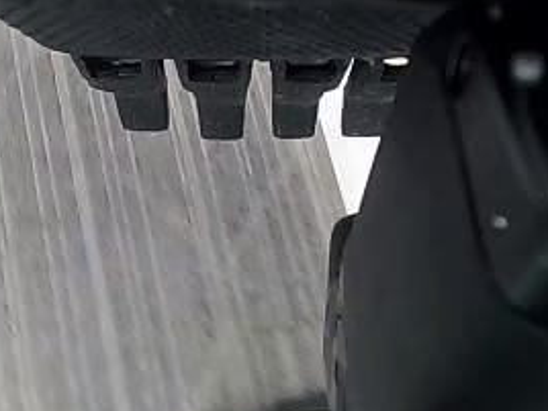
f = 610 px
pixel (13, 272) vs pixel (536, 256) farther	pixel (13, 272)
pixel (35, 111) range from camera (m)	0.652
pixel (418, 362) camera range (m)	0.065
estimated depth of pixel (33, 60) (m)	0.670
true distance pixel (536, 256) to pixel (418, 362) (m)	0.023
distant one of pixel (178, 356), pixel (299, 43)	pixel (178, 356)
